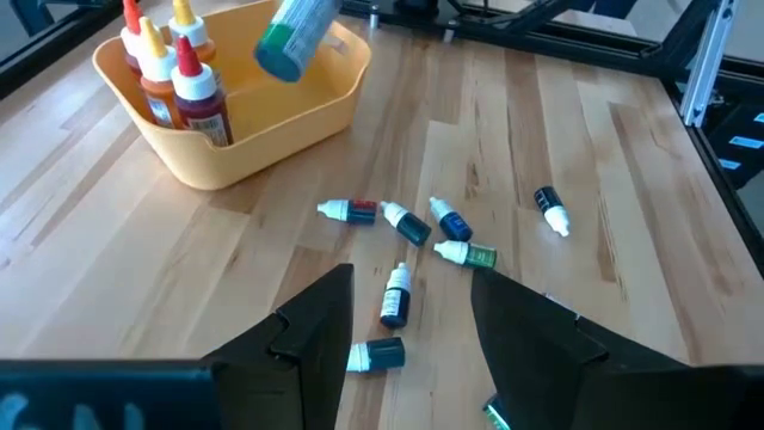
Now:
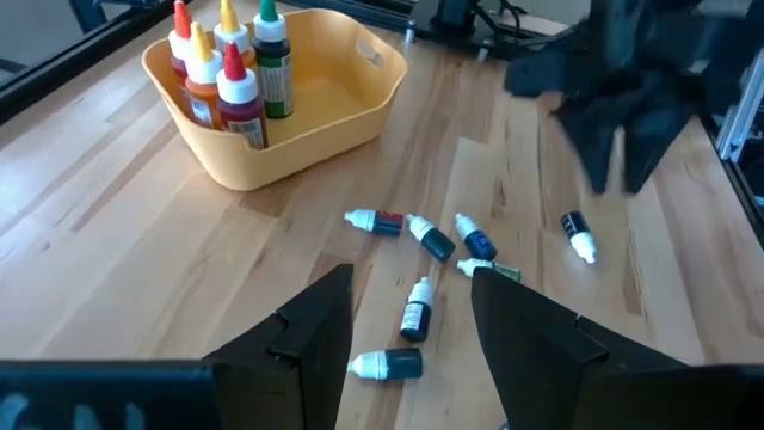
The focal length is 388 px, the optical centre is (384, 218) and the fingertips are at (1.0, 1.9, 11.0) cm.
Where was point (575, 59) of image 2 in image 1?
[542, 34]
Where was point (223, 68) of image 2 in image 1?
[177, 64]
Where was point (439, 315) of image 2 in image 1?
[418, 300]
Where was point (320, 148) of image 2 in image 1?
[289, 142]
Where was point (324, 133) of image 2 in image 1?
[291, 125]
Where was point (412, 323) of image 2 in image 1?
[391, 309]
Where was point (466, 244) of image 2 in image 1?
[441, 226]
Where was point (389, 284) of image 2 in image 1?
[367, 273]
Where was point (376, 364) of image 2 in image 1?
[358, 357]
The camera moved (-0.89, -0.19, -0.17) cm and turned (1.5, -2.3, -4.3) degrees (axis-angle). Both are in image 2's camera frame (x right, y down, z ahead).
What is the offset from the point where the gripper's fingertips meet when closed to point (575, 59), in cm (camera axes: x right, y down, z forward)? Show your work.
In image 1: (542, 34)
Lens distortion: small, but the shift is too small to rely on once the turn is undone
Estimated depth ≈ 27.0 cm
Right of the camera ≈ 13.5 cm
Down from the camera ≈ -11.2 cm
Offset = (right, down, depth) - fingertips = (13.5, -11.2, 27.0) - (1.0, 1.9, 11.0) = (12.5, -13.1, 16.0) cm
Would the fingertips close on that exact spot? no
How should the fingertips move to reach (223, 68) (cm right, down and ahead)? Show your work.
In image 1: (177, 64)
Lens distortion: small, but the shift is too small to rely on once the turn is undone
Estimated depth ≈ 27.9 cm
Right of the camera = (x - centre x) · depth / focal length = (223 - 384) · 27.9 / 388 = -11.6 cm
Down from the camera = (y - centre y) · depth / focal length = (68 - 218) · 27.9 / 388 = -10.8 cm
Offset = (right, down, depth) - fingertips = (-11.6, -10.8, 27.9) - (1.0, 1.9, 11.0) = (-12.6, -12.7, 16.9) cm
Would the fingertips close on that exact spot? no
